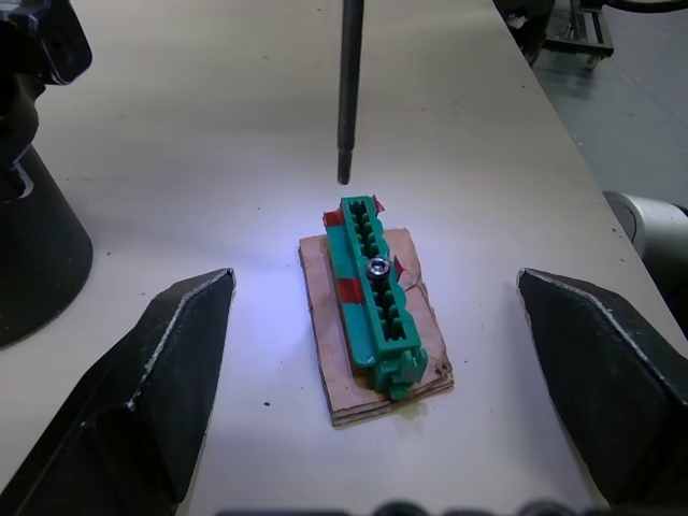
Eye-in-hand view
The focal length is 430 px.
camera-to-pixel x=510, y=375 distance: 0.093 m.
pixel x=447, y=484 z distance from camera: 0.079 m.
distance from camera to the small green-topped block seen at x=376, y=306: 0.090 m.
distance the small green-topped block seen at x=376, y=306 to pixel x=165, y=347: 0.042 m.
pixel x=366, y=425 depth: 0.086 m.
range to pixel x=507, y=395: 0.090 m.
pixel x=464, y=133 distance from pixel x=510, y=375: 0.095 m.
